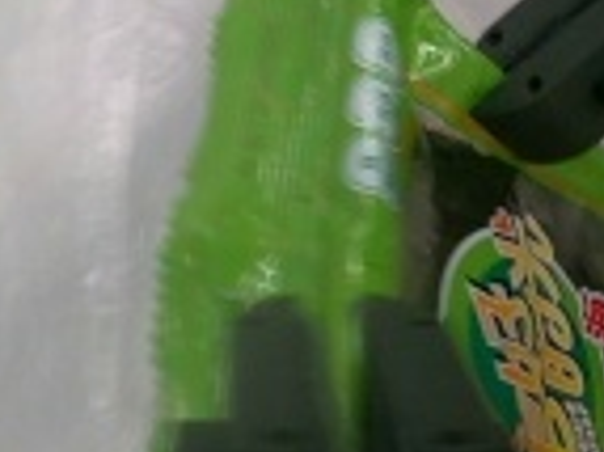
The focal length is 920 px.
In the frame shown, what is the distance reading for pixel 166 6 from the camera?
9.28 inches

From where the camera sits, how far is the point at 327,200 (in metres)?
0.112

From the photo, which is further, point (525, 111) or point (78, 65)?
point (78, 65)

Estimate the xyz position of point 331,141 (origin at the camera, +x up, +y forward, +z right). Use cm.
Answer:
(1.0, 11.6, 0.3)

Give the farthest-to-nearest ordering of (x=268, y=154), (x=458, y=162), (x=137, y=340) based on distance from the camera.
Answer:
(x=137, y=340), (x=458, y=162), (x=268, y=154)

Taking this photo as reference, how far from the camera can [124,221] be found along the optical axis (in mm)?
207

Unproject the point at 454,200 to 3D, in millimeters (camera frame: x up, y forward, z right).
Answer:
(4, 154, 25)

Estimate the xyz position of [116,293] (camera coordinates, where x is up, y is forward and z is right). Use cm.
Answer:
(-1.5, 20.1, -4.1)

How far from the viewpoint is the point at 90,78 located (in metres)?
0.222

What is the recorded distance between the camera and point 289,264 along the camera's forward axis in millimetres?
112

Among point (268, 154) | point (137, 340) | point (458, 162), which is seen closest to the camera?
point (268, 154)

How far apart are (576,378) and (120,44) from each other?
0.438ft

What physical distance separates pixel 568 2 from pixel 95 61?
0.368ft

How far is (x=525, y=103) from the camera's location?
16.1 centimetres

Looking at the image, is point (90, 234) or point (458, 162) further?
point (90, 234)

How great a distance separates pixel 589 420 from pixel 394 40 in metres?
0.079

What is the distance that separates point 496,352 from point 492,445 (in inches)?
2.84

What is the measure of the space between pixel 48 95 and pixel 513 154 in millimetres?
110

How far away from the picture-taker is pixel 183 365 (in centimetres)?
11.5

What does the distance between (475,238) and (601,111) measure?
0.034 meters

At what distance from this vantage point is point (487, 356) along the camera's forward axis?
14.3cm

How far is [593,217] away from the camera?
0.611 feet

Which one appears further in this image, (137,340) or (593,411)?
(137,340)
